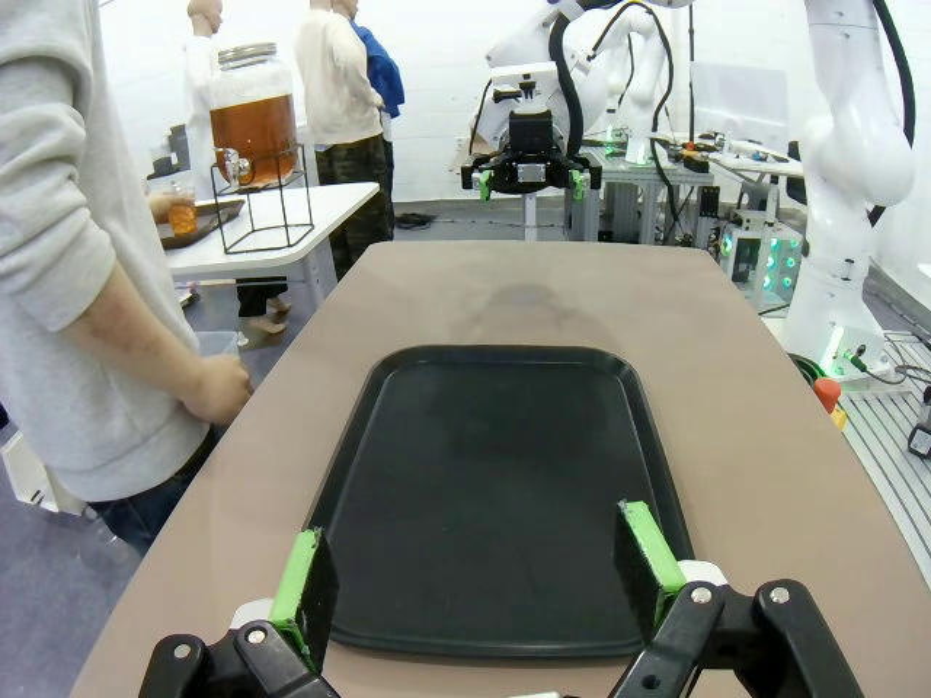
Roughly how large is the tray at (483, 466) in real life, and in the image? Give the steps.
Actual size ≈ 26.8 cm
Edge pixels: (316, 502), (677, 502)
Size in pixels = 677 − 316 = 361 px
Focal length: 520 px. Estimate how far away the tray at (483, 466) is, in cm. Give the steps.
Distance = focal length × actual size ÷ size in pixels = 520 × 26.8 ÷ 361 = 38.6 cm
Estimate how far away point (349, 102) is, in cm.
194.5
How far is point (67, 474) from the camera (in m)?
0.442
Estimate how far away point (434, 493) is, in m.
0.393
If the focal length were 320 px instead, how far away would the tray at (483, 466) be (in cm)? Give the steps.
Distance = focal length × actual size ÷ size in pixels = 320 × 26.8 ÷ 361 = 23.8 cm
